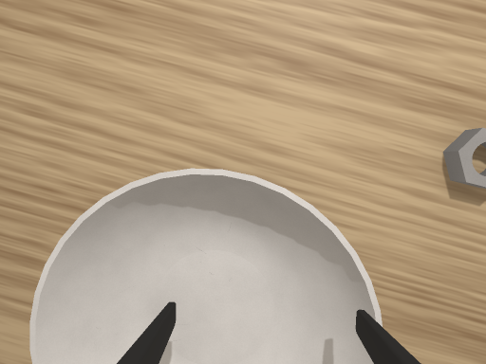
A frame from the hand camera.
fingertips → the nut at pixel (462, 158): 14.3 centimetres
